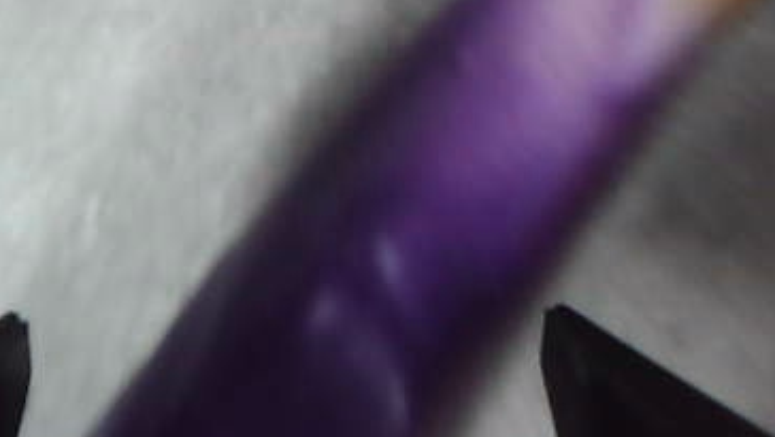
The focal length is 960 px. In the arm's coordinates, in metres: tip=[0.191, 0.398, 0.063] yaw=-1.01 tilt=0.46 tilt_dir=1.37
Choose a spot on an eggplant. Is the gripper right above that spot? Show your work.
Eggplant: pixel (439, 241)
Where the gripper would land: (305, 330)
Gap right in the picture ~ 0.016 m
Gap up in the picture ~ 0.011 m
Picture right, in the arm's axes = (cos(yaw), sin(yaw)) = (cos(-1.01), sin(-1.01)) = (0.532, -0.847)
Picture up, in the arm's axes = (-sin(yaw), cos(yaw)) = (0.847, 0.532)
Move = gap right * picture right + gap up * picture up = 0.016 * (0.532, -0.847) + 0.011 * (0.847, 0.532) = (0.018, -0.008) m
Goal = tip + move = (0.191, 0.398) + (0.018, -0.008) = (0.209, 0.390) m
Distance to move = sqrt(0.018**2 + (-0.008)**2) = 0.01970 m
Lined up (within 0.02 m)? 0.01970 < 0.02, so yes
